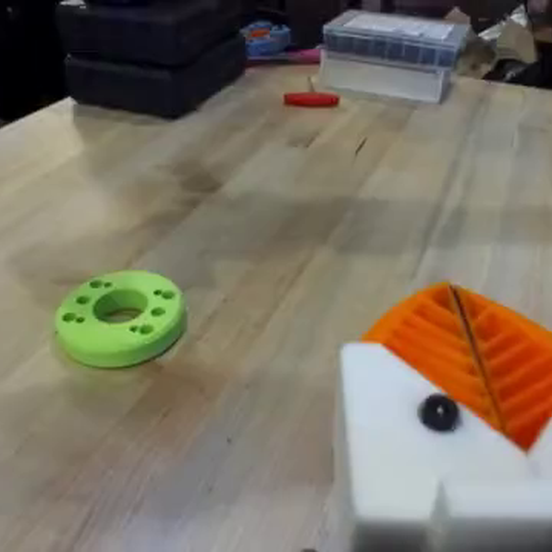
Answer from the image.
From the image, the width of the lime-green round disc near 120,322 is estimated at 88 millimetres.
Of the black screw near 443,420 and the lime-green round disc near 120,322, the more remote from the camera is the lime-green round disc.
